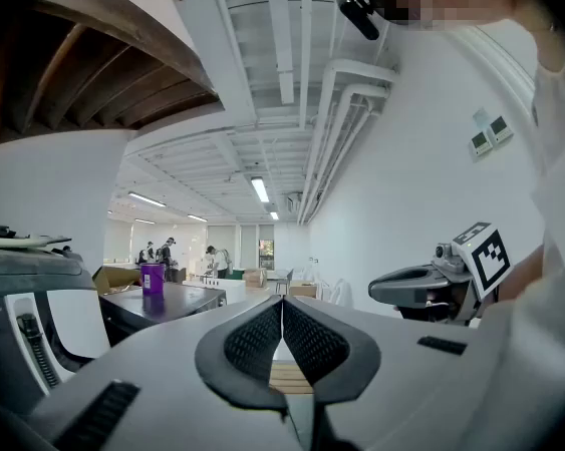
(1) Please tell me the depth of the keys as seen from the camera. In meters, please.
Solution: No keys in this image.
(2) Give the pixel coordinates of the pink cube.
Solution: Not in the image.
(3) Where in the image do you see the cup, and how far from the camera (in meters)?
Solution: [152, 279], 0.73 meters
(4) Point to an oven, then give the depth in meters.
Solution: Not in frame.
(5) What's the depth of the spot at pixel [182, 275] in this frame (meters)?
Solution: 4.07
